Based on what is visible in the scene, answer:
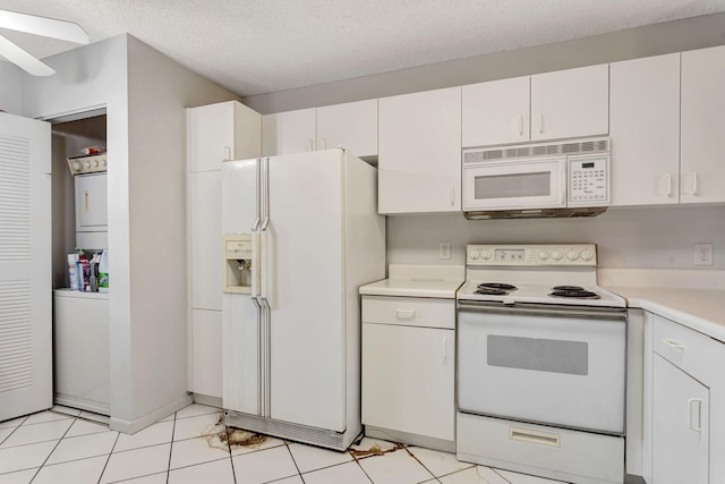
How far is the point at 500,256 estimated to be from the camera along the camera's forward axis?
7.92 ft

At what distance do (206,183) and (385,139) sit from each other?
1279 mm

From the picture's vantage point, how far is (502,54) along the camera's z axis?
250 cm

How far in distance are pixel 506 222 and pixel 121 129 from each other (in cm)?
250

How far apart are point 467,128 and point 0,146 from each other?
2.95 meters

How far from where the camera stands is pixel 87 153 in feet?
8.94

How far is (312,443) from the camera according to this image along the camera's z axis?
210cm

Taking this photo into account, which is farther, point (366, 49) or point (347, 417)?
point (366, 49)

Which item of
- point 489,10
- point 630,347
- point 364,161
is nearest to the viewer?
point 630,347

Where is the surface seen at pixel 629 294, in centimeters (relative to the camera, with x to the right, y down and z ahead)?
(136, 27, 189)

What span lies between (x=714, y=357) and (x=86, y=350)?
3289 millimetres

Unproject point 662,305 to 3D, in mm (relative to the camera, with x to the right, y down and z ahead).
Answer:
(1228, 260, 1517)

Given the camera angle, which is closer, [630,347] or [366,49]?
[630,347]

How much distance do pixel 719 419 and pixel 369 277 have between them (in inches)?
65.6

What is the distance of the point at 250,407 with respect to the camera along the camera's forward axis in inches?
87.1

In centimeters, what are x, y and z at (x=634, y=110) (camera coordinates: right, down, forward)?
(143, -69, 195)

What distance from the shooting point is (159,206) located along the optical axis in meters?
2.44

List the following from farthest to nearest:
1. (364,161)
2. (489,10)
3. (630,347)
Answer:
(364,161)
(489,10)
(630,347)

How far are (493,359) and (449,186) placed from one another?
1026 mm

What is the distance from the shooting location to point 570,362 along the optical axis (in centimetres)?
178

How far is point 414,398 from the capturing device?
205 centimetres

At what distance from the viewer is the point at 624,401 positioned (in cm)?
171
